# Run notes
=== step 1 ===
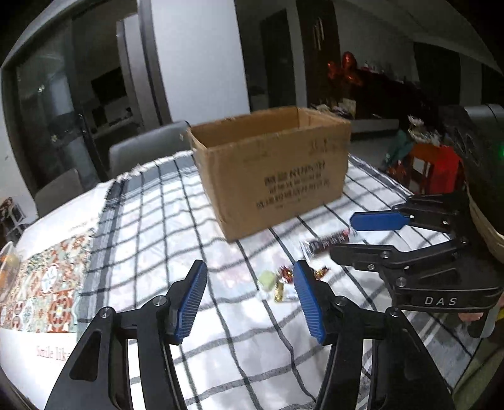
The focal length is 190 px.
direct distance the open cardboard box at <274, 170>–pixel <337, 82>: 2756 mm
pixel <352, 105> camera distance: 2061 mm
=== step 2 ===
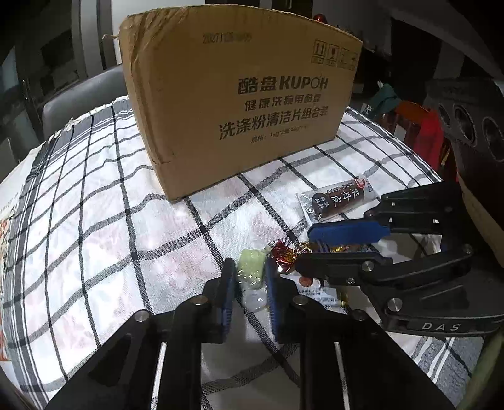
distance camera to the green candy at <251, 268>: 119 mm
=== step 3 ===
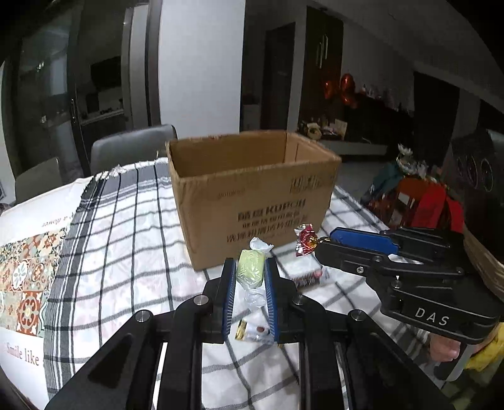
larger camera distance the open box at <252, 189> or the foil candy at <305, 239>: the open box
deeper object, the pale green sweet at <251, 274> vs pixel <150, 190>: pixel <150, 190>
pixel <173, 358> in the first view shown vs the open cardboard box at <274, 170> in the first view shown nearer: pixel <173, 358> in the first view shown
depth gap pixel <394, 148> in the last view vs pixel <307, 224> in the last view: 2632 mm
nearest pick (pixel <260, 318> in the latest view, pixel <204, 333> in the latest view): pixel <204, 333> in the latest view
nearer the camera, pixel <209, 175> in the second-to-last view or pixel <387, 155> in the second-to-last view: pixel <209, 175> in the second-to-last view
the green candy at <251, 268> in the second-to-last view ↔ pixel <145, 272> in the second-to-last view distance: 76 mm
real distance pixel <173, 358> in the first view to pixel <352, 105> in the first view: 2926 mm
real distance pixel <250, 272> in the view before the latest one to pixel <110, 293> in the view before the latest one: 107 mm
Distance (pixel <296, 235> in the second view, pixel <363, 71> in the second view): 3846 mm
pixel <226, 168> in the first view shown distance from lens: 215 mm
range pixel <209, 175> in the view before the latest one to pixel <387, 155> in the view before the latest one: 273 mm
